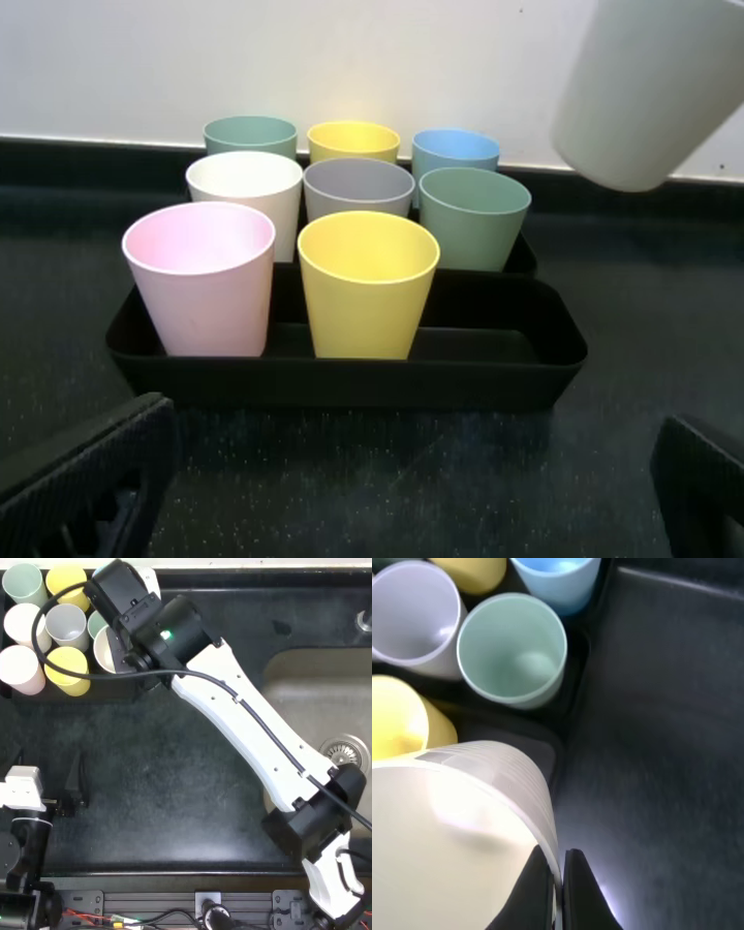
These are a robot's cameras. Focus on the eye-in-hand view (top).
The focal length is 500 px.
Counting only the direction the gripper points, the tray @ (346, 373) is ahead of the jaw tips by 14.1 centimetres.
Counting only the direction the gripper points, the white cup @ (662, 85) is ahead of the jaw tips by 12.9 centimetres.
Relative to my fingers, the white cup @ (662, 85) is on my right.
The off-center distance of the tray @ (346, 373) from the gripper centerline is 3.2 centimetres to the left.
